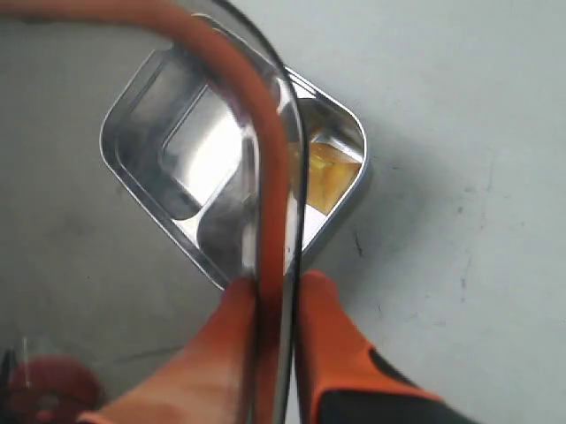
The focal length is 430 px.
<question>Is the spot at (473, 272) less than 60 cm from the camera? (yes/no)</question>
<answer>Yes.</answer>
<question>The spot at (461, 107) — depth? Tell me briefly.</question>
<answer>The camera is 31.3 cm from the spot at (461, 107).</answer>
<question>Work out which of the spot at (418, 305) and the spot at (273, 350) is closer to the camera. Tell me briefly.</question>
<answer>I'd say the spot at (273, 350).</answer>
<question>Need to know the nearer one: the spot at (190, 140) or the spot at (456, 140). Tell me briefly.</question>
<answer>That would be the spot at (456, 140).</answer>
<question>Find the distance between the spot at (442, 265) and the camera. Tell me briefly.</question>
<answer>That's 29.5 cm.</answer>
